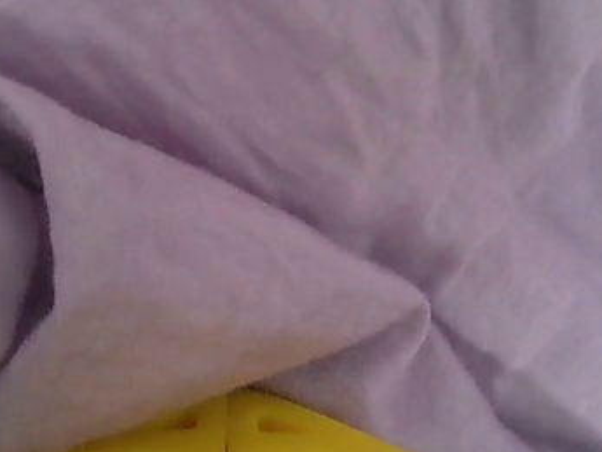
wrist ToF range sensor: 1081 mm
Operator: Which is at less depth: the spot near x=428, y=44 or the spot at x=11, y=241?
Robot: The spot at x=11, y=241.
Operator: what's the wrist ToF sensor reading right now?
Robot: 1081 mm
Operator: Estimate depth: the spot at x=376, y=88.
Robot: 9.9 centimeters.
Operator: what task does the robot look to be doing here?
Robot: It seems to be handling or folding a piece of cloth.
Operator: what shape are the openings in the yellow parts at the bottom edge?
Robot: They look like small elongated slots.
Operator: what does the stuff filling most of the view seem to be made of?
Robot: It looks like soft woven fabric, possibly cotton.
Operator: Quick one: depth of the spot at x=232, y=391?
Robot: 8.8 centimeters.
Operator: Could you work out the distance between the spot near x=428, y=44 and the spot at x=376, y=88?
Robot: 1.1 centimeters.
